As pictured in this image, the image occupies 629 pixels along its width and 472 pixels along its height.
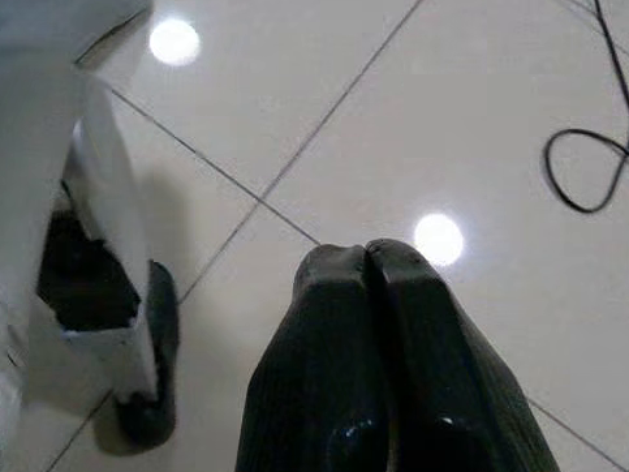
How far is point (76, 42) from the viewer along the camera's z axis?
58.7 centimetres

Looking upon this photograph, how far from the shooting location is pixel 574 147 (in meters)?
0.764

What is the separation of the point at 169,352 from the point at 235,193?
20.0 cm

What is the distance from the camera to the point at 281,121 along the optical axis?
681mm

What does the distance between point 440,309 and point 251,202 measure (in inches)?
23.18

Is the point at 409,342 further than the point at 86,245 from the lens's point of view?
No

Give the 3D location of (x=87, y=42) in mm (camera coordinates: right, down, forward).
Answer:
(-262, -224, 606)

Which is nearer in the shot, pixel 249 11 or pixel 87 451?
pixel 87 451

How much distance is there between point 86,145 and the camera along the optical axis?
0.274 metres

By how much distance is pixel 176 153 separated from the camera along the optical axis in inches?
25.32

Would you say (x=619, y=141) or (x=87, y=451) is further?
(x=619, y=141)

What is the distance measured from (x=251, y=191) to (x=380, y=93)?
0.232 metres

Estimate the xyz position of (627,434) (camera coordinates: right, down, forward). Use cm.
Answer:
(39.8, 25.3, 68.0)

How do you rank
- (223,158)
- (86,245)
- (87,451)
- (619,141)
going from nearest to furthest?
1. (86,245)
2. (87,451)
3. (223,158)
4. (619,141)

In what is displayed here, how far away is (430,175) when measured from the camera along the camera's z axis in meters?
0.710

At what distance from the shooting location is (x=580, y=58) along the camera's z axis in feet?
2.643

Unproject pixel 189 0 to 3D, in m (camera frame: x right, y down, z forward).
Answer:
(-0.166, -0.312, 0.692)

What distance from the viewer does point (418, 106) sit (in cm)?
73.2

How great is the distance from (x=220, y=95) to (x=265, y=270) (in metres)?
0.230

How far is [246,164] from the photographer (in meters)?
0.658

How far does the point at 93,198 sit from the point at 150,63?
42.3 centimetres

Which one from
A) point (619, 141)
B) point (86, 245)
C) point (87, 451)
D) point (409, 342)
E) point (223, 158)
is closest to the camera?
point (409, 342)

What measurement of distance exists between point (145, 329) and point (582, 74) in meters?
0.740
